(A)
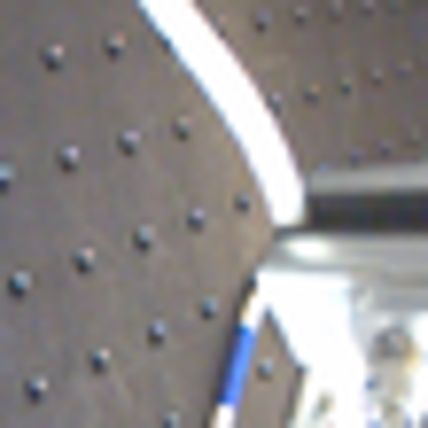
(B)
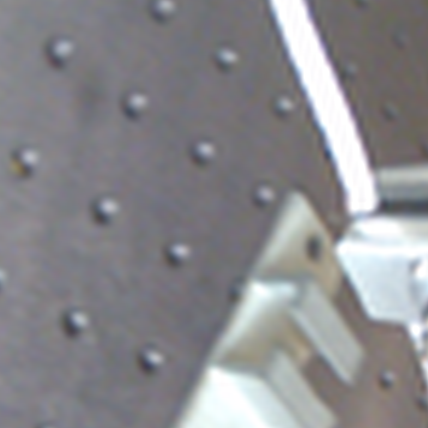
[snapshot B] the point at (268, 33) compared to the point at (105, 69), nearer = point at (105, 69)
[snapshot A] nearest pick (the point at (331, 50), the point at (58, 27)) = point at (58, 27)
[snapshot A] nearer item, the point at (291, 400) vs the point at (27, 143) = point at (27, 143)
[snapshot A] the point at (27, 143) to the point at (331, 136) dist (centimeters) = 14.7
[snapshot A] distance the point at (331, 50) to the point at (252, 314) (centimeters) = 10.0
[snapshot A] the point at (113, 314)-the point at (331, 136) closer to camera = point at (113, 314)
